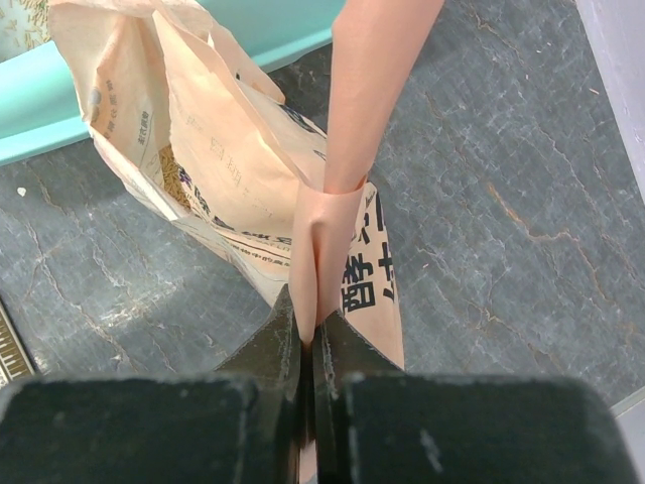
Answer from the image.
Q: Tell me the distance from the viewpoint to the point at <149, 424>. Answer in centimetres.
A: ~3.2 cm
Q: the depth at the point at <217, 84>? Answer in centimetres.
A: ~12.2 cm
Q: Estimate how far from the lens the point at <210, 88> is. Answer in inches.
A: ~4.9 in
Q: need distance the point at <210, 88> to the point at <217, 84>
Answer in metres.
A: ~0.003 m
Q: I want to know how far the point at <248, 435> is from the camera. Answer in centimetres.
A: ~3.3 cm
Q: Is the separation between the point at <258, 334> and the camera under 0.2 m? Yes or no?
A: Yes
